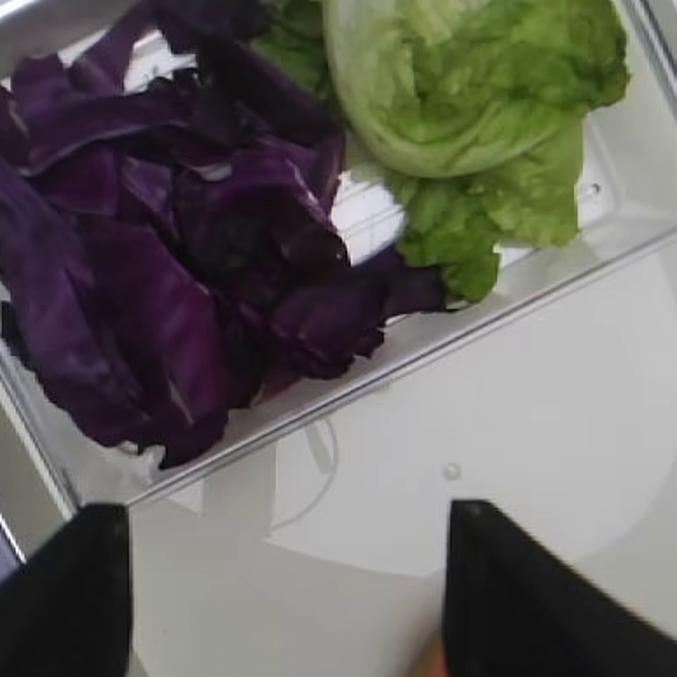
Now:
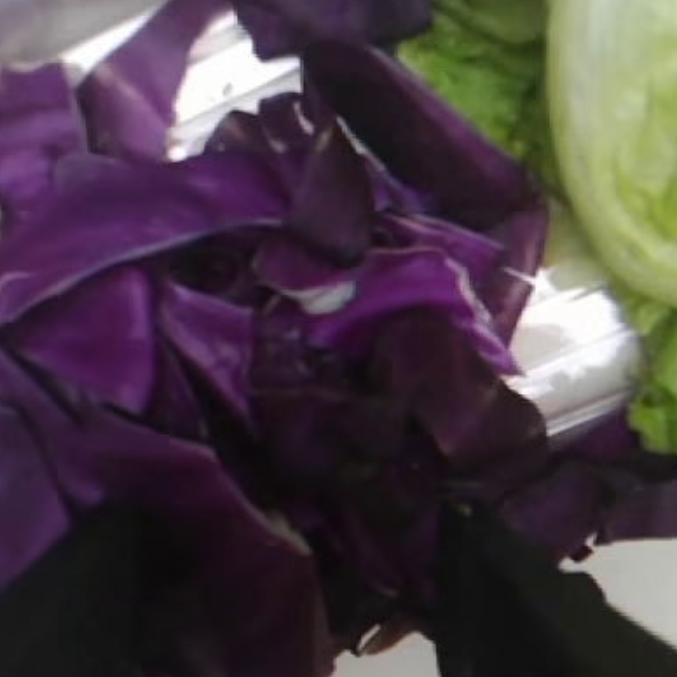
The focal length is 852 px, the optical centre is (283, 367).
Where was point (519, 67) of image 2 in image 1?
[318, 51]
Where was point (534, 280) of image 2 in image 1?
[340, 176]
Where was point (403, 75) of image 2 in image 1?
[253, 54]
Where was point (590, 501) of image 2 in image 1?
[377, 295]
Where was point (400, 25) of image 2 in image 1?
[250, 28]
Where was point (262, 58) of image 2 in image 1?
[174, 53]
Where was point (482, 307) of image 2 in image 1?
[309, 190]
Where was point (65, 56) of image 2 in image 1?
[60, 53]
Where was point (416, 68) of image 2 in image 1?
[261, 52]
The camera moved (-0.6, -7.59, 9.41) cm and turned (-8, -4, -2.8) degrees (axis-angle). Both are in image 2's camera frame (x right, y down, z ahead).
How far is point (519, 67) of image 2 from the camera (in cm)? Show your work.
Match in image 1: (318, 51)
Lens distortion: small
Corrected for the turn = (318, 51) rotated by (8, 4, 2.8) degrees = (402, -91)
Shift in y = -91 − 67 = -158 px
Pixels from centre = -91 − 367 = -458 px
Depth = (focal length × move down − pixels from centre × move ahead) / shift = (852 × (-7.59) − (-458) × 9.41) / (-158) = (-6466.68 − (-4309.78)) / (-158) = -2156.9 / (-158) = 13.7 cm
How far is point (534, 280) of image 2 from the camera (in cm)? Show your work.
Match in image 1: (340, 176)
Lens distortion: small
Corrected for the turn = (340, 176) rotated by (8, 4, 2.8) degrees = (417, 49)
Shift in y = 49 − 280 = -231 px
Pixels from centre = 49 − 367 = -318 px
Depth = (focal length × move down − pixels from centre × move ahead) / shift = (852 × (-7.59) − (-318) × 9.41) / (-231) = (-6466.68 − (-2992.38)) / (-231) = -3474.3 / (-231) = 15.0 cm
